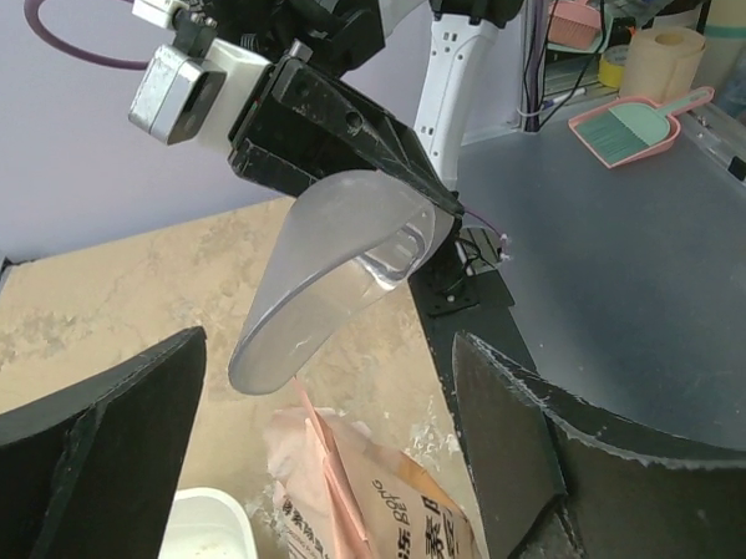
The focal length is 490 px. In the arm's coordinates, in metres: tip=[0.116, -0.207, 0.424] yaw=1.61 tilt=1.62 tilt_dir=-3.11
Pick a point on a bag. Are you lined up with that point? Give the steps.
Bag: at (354, 497)
Where the gripper would land if lowered straight down: (328, 344)
Error right in the picture ≈ -0.021 m, ignoring height (the point only appears right of the landing spot because of the viewpoint)
Error up in the picture ≈ 0.000 m
Picture right, in the arm's axes = (cos(yaw), sin(yaw)) = (cos(1.61), sin(1.61)) = (-0.039, 0.999)
Picture up, in the arm's axes = (-sin(yaw), cos(yaw)) = (-0.999, -0.039)
Move = error right * picture right + error up * picture up = -0.021 * (-0.039, 0.999) + 0.000 * (-0.999, -0.039) = (0.001, -0.021) m
New position = tip + move = (0.116, -0.207) + (0.001, -0.021) = (0.117, -0.228) m
Distance to move = sqrt(0.001^2 + (-0.021)^2) = 0.021 m
Lined up (within 0.02 m)? 0.021 >= 0.02, so no
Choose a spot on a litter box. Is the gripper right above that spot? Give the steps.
Litter box: at (207, 522)
Where the gripper would land if lowered straight down: (328, 344)
Error right in the picture ≈ -0.228 m
Error up in the picture ≈ 0.071 m, ignoring height (the point only appears below the landing spot because of the viewpoint)
Picture right, in the arm's axes = (cos(yaw), sin(yaw)) = (cos(1.61), sin(1.61)) = (-0.039, 0.999)
Picture up, in the arm's axes = (-sin(yaw), cos(yaw)) = (-0.999, -0.039)
Move = error right * picture right + error up * picture up = -0.228 * (-0.039, 0.999) + 0.071 * (-0.999, -0.039) = (-0.062, -0.231) m
New position = tip + move = (0.116, -0.207) + (-0.062, -0.231) = (0.054, -0.438) m
Distance to move = sqrt((-0.062)^2 + (-0.231)^2) = 0.239 m
Lined up (within 0.02 m)? 0.239 >= 0.02, so no
